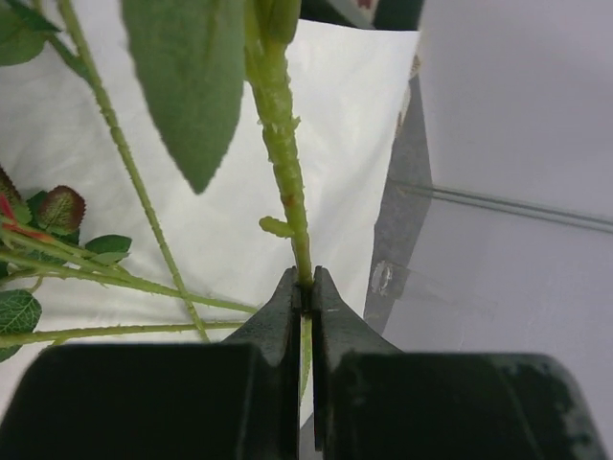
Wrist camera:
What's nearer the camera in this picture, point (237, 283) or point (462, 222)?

Point (237, 283).

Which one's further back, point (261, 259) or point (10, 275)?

Point (261, 259).

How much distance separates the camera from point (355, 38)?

0.335 m.

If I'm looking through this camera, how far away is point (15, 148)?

0.172 m.

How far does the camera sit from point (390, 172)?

0.648 m.

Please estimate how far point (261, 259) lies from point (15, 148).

0.218 m.

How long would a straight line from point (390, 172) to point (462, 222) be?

0.422 m.

